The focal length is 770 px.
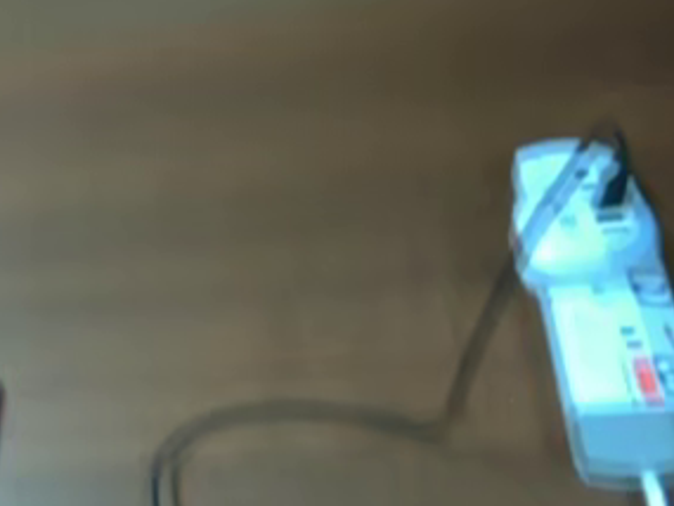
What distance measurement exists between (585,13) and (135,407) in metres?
0.438

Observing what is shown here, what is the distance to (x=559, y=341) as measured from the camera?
0.440 metres

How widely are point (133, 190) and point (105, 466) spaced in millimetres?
213

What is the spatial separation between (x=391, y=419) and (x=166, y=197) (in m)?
0.231

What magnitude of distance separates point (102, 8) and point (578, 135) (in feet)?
1.262

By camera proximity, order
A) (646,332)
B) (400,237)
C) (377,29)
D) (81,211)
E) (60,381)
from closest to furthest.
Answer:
(646,332)
(60,381)
(400,237)
(81,211)
(377,29)

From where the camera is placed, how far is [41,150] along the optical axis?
23.21 inches

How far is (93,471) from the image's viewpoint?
0.433 meters

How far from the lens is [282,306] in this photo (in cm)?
49.0

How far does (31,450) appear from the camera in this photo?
44.2 centimetres

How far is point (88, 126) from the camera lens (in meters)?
0.599

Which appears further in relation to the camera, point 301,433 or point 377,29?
point 377,29

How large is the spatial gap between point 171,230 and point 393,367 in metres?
0.185

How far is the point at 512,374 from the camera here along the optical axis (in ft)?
1.489

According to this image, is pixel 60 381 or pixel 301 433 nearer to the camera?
pixel 301 433

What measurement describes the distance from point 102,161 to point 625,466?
405 millimetres

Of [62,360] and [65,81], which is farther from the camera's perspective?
[65,81]

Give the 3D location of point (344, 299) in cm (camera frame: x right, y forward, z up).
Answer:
(0.3, 49.0, -2.9)

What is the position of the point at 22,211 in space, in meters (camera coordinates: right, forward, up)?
(-0.238, 0.554, 0.032)

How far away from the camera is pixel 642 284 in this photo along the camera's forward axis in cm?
45.5

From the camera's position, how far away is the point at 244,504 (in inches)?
16.40

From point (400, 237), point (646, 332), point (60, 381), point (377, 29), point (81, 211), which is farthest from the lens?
point (377, 29)

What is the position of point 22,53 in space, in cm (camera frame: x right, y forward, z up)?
(-28.0, 65.6, 17.9)
